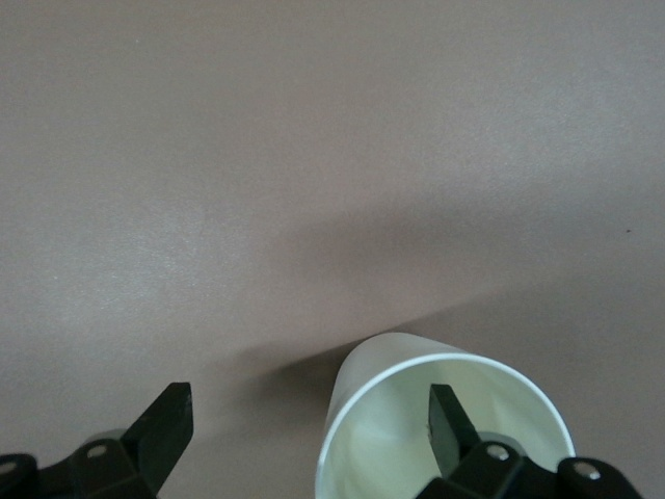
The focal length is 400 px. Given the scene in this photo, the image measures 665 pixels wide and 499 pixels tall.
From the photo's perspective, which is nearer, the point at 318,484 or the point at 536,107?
the point at 318,484

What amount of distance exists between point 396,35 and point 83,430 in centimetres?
24.5

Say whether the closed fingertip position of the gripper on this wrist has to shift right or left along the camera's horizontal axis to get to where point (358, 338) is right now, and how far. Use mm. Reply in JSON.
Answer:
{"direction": "right", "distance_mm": 22}

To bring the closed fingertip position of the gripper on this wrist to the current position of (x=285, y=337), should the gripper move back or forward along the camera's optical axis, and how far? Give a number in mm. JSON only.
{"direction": "forward", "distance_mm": 32}

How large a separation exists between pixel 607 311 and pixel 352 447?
5.74 inches

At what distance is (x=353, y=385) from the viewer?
13.6cm

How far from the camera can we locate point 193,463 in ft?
0.641

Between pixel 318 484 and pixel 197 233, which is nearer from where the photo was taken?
pixel 318 484

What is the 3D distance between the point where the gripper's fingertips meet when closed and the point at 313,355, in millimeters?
35

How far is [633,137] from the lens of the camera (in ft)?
0.669

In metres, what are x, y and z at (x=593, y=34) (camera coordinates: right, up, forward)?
(0.131, 0.111, 0.202)

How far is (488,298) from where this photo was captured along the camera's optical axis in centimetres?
20.1

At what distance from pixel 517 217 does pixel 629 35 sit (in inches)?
4.29

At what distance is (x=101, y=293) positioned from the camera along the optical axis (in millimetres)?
192

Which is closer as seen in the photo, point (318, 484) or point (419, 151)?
point (318, 484)

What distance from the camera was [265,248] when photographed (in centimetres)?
19.5

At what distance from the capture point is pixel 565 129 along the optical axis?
20.2 centimetres

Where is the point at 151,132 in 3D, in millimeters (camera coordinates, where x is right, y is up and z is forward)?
(-88, 58, 192)

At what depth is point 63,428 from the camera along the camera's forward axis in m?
0.192

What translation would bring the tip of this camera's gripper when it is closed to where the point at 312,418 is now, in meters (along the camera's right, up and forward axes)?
(-0.001, -0.019, 0.033)

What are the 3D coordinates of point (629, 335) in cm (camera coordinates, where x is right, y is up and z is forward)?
(15.1, -4.2, 20.5)

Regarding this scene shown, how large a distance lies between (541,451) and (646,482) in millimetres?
122

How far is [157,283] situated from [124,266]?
0.69 inches

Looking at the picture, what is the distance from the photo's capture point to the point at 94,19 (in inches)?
7.47

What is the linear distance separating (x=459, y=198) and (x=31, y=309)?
0.214 m
